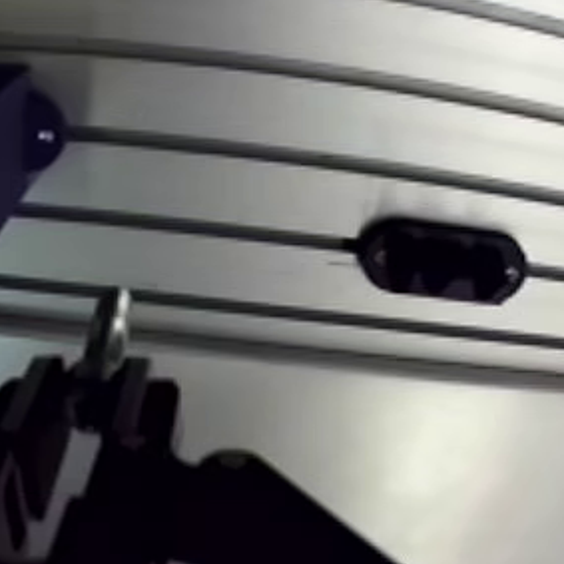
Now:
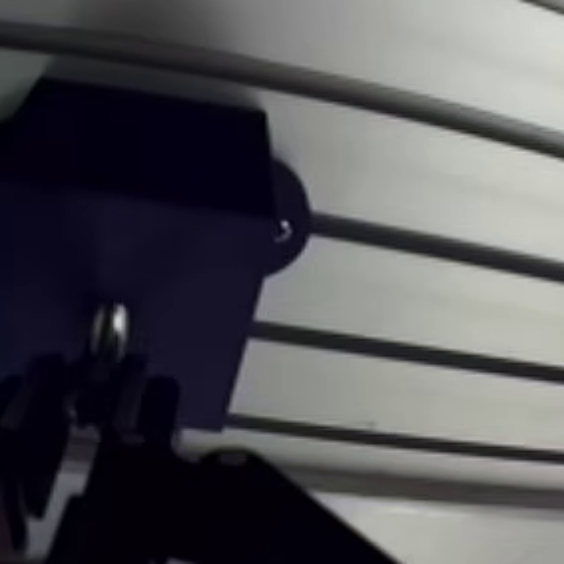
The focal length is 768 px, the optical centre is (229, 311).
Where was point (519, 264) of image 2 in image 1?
[227, 150]
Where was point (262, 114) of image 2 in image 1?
[25, 66]
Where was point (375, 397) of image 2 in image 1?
[150, 261]
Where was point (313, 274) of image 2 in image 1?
[84, 168]
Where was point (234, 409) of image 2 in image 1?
[56, 276]
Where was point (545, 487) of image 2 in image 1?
[320, 345]
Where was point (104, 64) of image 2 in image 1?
out of view
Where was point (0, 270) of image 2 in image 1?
out of view
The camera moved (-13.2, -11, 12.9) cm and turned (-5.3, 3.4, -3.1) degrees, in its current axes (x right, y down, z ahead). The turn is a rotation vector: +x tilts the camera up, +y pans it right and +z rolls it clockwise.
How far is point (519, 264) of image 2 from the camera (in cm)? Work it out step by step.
Same point in image 1: (227, 150)
Lens distortion: too large to triangulate
Estimated depth ≈ 28.1 cm
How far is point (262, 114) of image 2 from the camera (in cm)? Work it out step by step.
Same point in image 1: (25, 66)
Lens distortion: too large to triangulate
Estimated depth ≈ 23.6 cm
